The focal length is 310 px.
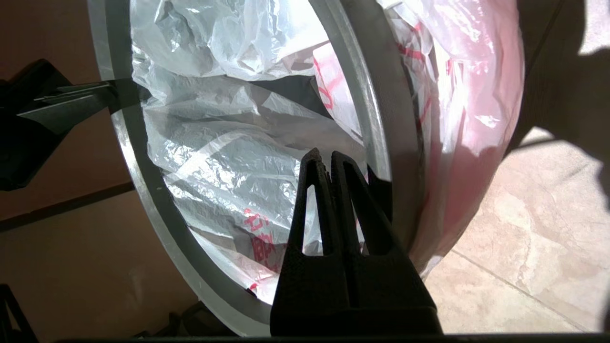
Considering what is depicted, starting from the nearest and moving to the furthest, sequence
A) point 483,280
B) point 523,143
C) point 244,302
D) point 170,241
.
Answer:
point 244,302
point 170,241
point 523,143
point 483,280

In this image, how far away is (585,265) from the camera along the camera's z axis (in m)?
0.297

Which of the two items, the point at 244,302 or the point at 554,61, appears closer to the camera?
the point at 244,302

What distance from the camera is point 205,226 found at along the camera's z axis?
244mm

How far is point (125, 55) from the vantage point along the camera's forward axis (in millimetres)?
230

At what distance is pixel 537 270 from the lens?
1.077 ft

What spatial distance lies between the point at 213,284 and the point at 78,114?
0.168 meters

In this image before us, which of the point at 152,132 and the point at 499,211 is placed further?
the point at 499,211

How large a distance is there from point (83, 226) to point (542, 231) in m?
1.185

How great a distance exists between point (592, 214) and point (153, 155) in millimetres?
397

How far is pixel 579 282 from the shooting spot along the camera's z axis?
305 millimetres

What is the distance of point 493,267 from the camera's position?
362mm

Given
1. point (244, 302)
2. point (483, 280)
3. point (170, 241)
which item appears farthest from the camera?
point (483, 280)

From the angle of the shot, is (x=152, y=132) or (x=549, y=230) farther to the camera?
(x=549, y=230)

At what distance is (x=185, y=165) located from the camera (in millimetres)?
238

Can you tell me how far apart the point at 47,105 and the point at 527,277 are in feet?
1.573

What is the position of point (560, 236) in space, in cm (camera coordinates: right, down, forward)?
(25.4, 6.4, 30.4)

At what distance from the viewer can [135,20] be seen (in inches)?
8.31

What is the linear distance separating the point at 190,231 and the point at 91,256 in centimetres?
102.1

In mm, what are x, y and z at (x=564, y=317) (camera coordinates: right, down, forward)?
(275, 154, 324)

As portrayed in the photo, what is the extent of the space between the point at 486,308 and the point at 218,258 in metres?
0.344

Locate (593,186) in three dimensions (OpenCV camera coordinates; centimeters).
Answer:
(25.9, 1.3, 27.5)

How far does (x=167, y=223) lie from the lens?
0.258 metres
